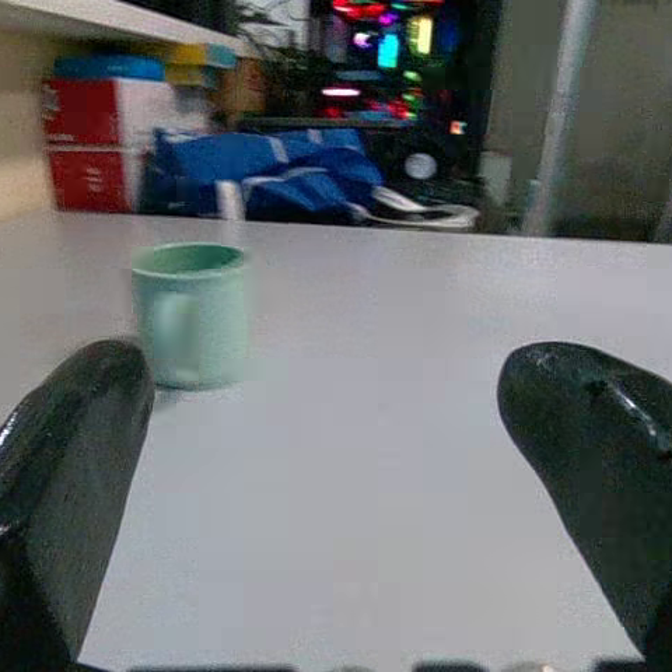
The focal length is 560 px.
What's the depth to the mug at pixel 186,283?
33.6cm
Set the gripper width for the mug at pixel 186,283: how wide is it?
6.9cm
